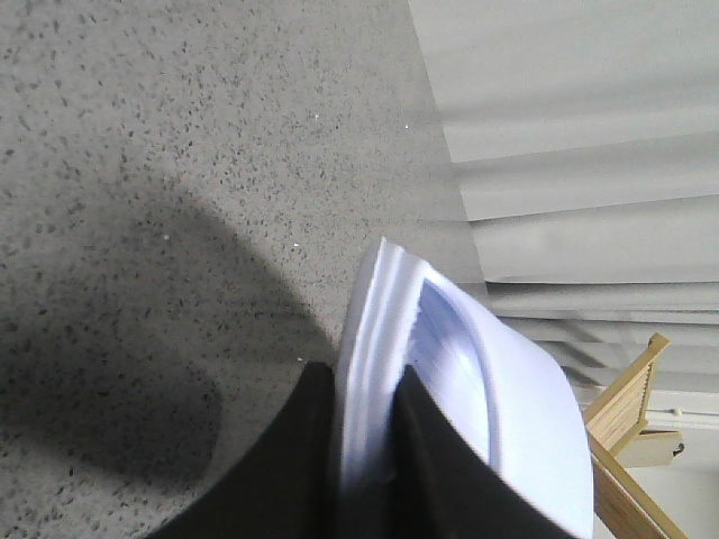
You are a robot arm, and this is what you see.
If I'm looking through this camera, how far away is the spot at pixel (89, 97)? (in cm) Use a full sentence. The camera is separated from the spot at pixel (89, 97) by 17.3 centimetres.
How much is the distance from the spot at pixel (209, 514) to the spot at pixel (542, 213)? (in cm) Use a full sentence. The distance of the spot at pixel (209, 514) from the spot at pixel (542, 213) is about 79.4 centimetres.
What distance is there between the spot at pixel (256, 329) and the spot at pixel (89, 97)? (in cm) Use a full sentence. The estimated distance from the spot at pixel (89, 97) to the spot at pixel (256, 329) is 12.6 centimetres.
